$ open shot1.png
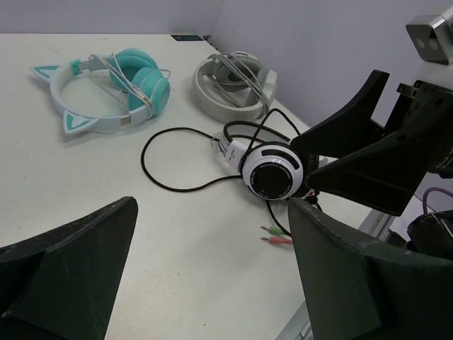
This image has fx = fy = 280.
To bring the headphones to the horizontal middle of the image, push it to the right.
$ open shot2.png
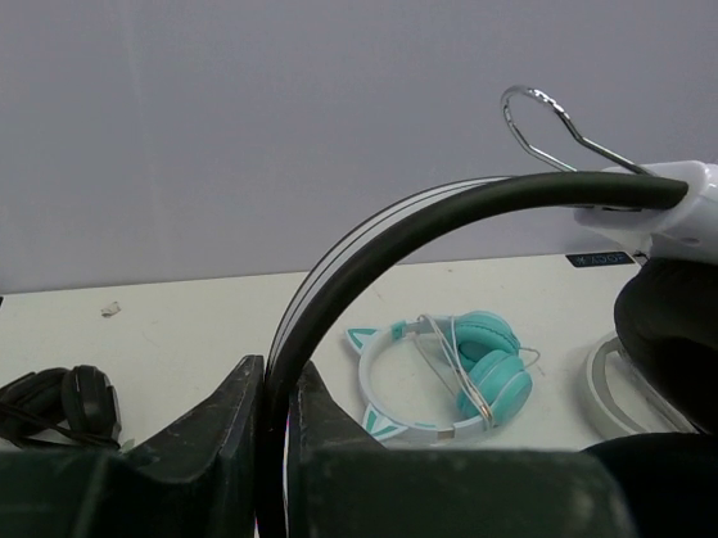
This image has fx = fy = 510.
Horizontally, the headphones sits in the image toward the right.
